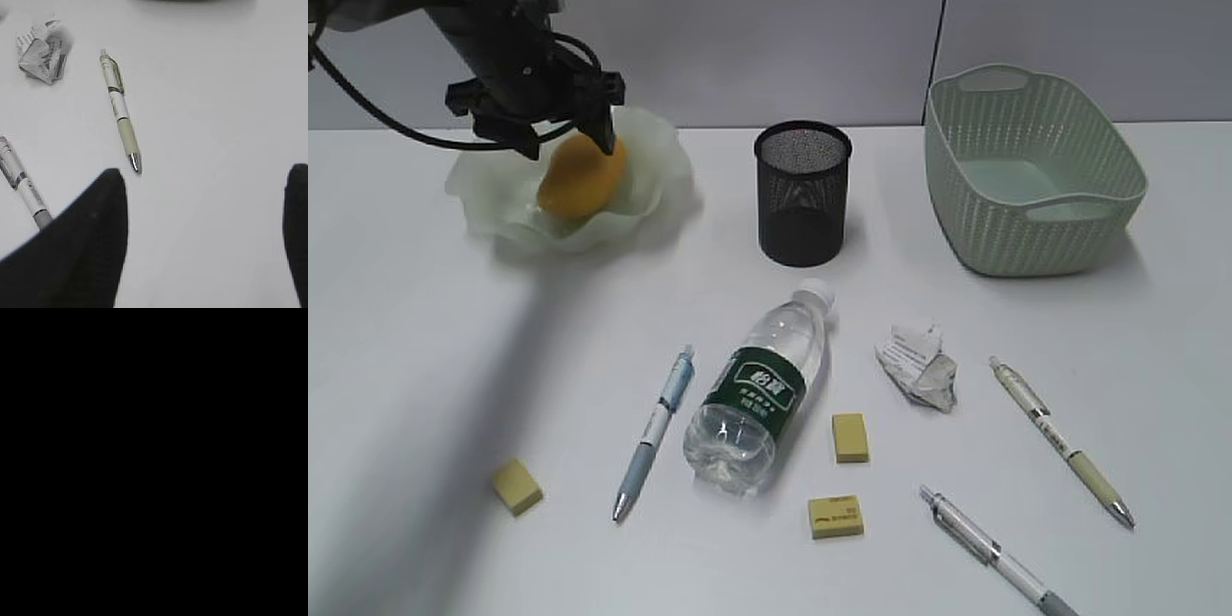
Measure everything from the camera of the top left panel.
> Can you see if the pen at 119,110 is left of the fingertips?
Yes.
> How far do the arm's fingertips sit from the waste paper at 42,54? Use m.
0.367 metres.
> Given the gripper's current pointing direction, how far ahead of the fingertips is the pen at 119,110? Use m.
0.271 metres.
